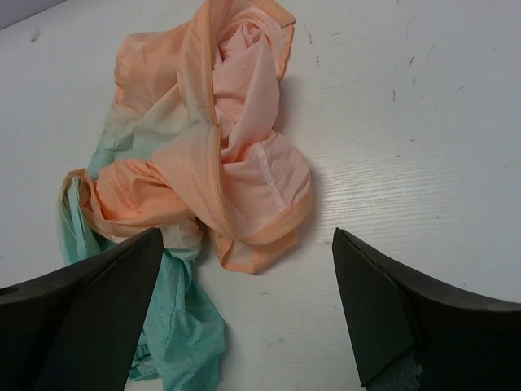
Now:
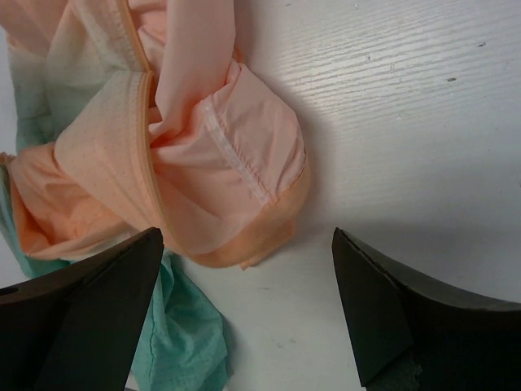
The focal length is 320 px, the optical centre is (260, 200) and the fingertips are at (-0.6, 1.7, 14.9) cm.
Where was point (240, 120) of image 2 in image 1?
[276, 156]
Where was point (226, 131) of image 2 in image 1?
[268, 160]
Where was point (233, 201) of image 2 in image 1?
[259, 209]
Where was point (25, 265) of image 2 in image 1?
[81, 244]
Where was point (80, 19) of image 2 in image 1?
[184, 93]
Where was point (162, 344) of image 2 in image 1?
[179, 320]
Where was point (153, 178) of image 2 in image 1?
[220, 177]
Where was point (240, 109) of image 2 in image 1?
[278, 150]
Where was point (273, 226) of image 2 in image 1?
[285, 227]
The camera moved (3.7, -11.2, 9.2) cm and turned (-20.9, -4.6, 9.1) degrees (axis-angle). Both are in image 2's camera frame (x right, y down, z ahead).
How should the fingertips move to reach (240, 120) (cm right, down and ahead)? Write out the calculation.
In image 1: (276, 156)
Lens distortion: small
With the camera's turn undone = (276, 156) rotated by (20.9, 4.6, -9.1) degrees = (288, 20)
Disparity in y = 20 - 120 = -100 px
Pixels from centre = 20 - 200 = -180 px
Depth = (focal length · move down - pixels from centre · move ahead) / disparity = (320 · (-11.2) - (-180) · 9.2) / (-100) = (-3584 - (-1656)) / (-100) = -1928 / (-100) = 19.3 cm
Right of the camera = (x - centre x) · depth / focal length = (240 - 260) · 19.3 / 320 = -1.2 cm
Down from the camera = (y - centre y) · depth / focal length = (120 - 200) · 19.3 / 320 = -4.8 cm
Offset = (right, down, depth) - fingertips = (-1.2, -4.8, 19.3) - (-0.6, 1.7, 14.9) = (-0.6, -6.5, 4.4) cm
Between the fingers? no
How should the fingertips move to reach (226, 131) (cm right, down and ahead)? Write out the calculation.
In image 1: (268, 160)
Lens distortion: small
With the camera's turn undone = (268, 160) rotated by (20.9, 4.6, -9.1) degrees = (279, 26)
Disparity in y = 26 - 131 = -105 px
Pixels from centre = 26 - 200 = -174 px
Depth = (focal length · move down - pixels from centre · move ahead) / disparity = (320 · (-11.2) - (-174) · 9.2) / (-105) = (-3584 - (-1600.8)) / (-105) = -1983.2 / (-105) = 18.9 cm
Right of the camera = (x - centre x) · depth / focal length = (226 - 260) · 18.9 / 320 = -2.0 cm
Down from the camera = (y - centre y) · depth / focal length = (131 - 200) · 18.9 / 320 = -4.1 cm
Offset = (right, down, depth) - fingertips = (-2.0, -4.1, 18.9) - (-0.6, 1.7, 14.9) = (-1.4, -5.8, 4.0) cm
Between the fingers? no
